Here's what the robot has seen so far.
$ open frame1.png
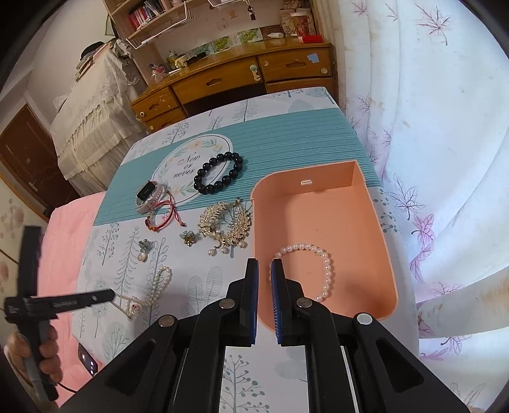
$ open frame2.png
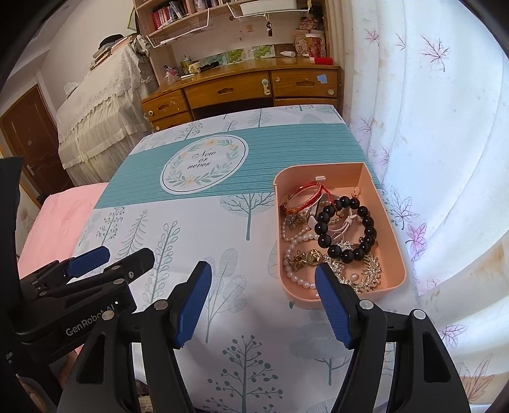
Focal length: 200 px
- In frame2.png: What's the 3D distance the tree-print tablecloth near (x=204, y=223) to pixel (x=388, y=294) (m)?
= 0.272
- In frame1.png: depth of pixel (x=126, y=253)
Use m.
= 0.301
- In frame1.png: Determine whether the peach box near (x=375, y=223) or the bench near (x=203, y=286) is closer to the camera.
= peach box
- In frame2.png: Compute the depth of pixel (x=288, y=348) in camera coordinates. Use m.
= 0.168
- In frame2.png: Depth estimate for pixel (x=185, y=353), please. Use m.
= 0.175
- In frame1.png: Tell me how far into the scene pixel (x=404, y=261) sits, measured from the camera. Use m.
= 0.181
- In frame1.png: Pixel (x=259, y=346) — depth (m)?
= 0.178
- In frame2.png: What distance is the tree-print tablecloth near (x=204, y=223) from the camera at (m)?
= 0.288
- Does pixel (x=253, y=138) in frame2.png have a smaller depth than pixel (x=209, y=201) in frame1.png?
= No
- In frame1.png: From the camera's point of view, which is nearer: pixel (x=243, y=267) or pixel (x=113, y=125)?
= pixel (x=243, y=267)
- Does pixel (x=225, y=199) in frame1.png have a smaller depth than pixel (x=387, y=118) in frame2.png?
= Yes
